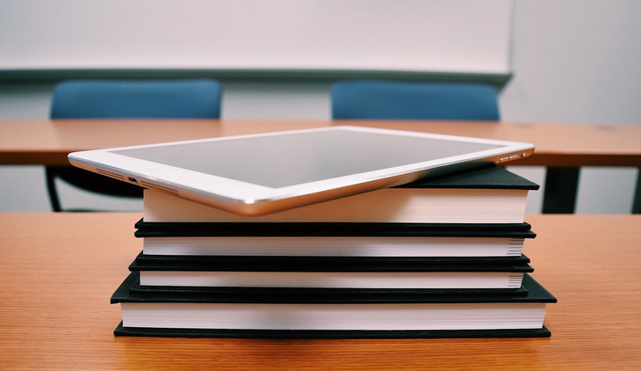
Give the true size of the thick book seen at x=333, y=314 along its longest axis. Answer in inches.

9.8 inches

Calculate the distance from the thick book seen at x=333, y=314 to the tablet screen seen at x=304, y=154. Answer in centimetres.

10.4 centimetres

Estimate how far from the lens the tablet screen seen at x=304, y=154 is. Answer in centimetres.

37.4 centimetres

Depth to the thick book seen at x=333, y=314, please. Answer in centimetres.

33.9 centimetres

